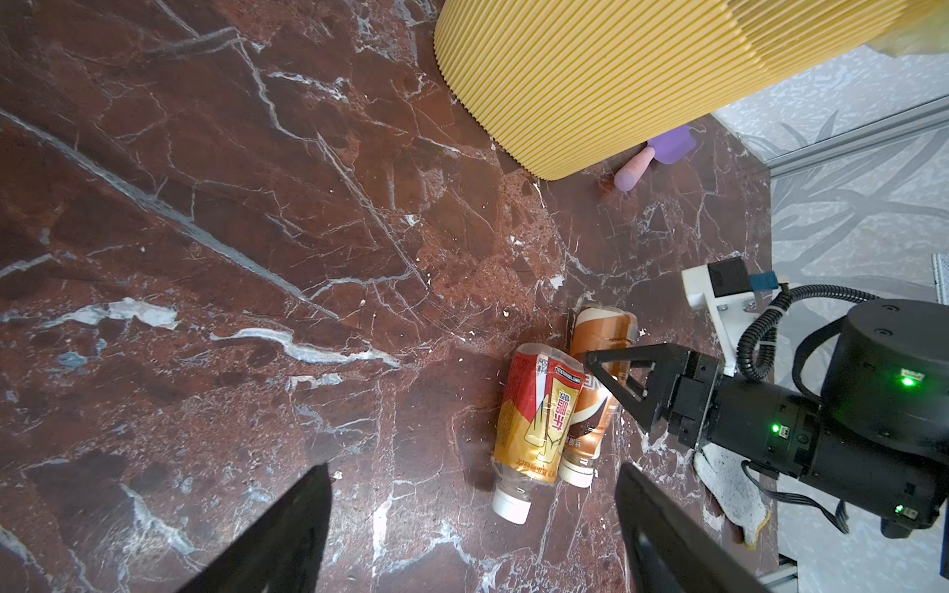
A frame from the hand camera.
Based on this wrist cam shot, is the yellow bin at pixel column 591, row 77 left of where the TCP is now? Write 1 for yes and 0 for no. 0
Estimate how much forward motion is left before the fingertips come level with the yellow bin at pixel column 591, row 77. 216 millimetres
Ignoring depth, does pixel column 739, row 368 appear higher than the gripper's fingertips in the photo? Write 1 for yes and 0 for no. 1
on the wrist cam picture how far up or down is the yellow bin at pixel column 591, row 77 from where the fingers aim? 111 millimetres up
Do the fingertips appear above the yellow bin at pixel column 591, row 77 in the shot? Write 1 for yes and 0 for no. 0
